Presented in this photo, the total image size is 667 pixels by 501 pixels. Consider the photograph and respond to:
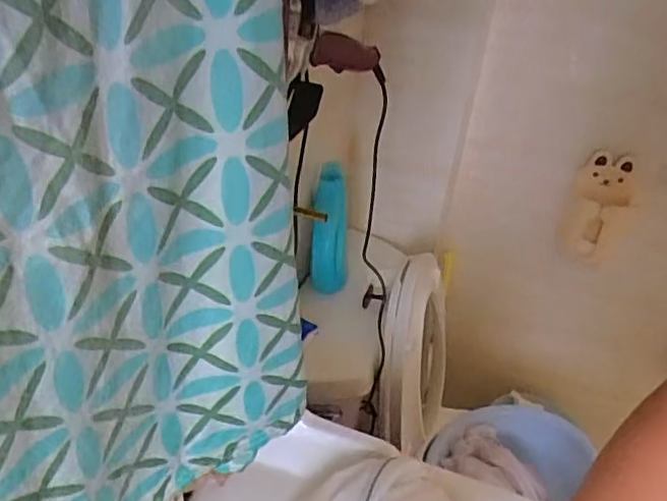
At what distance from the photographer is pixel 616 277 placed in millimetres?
1352

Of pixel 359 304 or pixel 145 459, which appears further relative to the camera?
pixel 359 304

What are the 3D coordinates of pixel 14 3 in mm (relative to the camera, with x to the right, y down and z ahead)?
(-95, -74, 182)

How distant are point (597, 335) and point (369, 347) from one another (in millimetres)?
638

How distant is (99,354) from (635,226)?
1310 mm

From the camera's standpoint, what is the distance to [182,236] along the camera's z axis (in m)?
0.30

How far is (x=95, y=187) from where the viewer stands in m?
0.24

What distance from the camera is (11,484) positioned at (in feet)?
0.83

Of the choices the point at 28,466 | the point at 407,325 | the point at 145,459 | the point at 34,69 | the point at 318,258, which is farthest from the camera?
the point at 318,258

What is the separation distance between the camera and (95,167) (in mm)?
236

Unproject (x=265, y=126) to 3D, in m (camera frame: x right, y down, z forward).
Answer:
(-0.032, -0.058, 0.287)

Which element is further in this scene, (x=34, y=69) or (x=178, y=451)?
(x=178, y=451)

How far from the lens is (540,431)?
1.38 meters

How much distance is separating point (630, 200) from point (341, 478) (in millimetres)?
996

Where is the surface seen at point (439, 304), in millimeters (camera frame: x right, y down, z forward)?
(207, 106, 1191)

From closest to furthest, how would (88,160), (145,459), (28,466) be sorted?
1. (88,160)
2. (28,466)
3. (145,459)

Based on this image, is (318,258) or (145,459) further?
(318,258)

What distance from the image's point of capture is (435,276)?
1146mm

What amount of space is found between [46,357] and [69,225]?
5.7cm

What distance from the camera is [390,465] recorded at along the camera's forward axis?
0.66 metres

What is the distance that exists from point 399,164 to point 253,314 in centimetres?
96.1

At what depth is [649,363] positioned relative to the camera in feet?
4.60

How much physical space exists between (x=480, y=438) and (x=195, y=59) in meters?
1.26
